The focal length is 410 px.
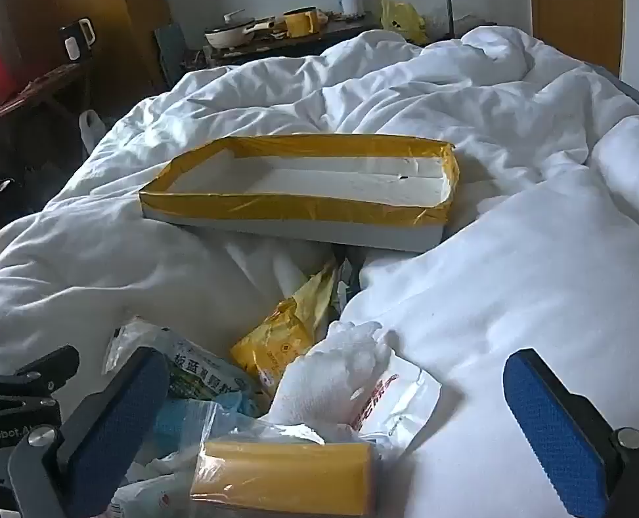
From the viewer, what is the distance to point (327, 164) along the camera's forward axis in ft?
1.628

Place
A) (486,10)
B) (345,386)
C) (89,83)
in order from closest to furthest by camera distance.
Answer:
(345,386) < (89,83) < (486,10)

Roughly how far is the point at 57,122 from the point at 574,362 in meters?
2.184

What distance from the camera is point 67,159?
178.0 centimetres

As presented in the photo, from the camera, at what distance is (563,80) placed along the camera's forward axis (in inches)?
23.52

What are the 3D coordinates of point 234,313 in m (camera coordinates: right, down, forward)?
(-0.073, 0.046, 0.337)

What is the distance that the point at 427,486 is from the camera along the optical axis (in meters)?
0.143

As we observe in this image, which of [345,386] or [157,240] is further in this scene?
[157,240]

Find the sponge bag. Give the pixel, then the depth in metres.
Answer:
(284, 477), 0.156 metres

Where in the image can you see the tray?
[303, 187]

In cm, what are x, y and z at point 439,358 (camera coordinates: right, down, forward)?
(6.1, 5.2, 19.7)

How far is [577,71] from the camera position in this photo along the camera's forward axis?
638mm

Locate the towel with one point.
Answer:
[336,372]

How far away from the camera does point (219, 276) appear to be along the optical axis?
13.81 inches

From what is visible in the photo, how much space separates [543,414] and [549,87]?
701 millimetres

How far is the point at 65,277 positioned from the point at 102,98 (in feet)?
7.132

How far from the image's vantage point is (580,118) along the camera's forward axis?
55.8 centimetres

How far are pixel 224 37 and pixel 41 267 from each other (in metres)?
1.934

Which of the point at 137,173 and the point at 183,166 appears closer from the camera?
the point at 183,166

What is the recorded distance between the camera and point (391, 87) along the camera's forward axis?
0.623 metres

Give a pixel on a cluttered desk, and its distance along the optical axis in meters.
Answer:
(290, 33), 1.833 meters
